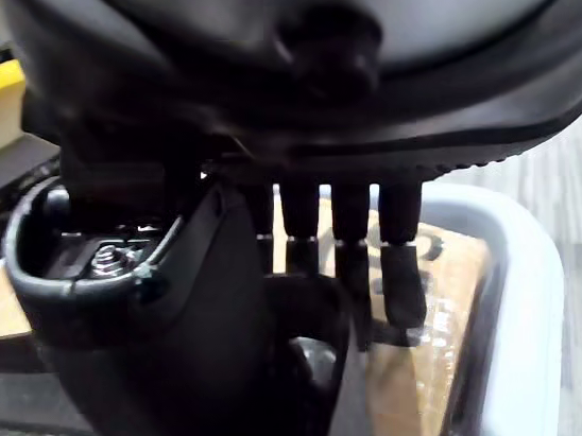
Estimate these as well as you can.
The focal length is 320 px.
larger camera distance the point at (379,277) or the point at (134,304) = The point at (379,277)
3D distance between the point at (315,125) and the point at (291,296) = 5 cm
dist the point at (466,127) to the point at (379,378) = 8 cm
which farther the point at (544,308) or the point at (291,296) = The point at (544,308)
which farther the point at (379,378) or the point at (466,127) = The point at (379,378)
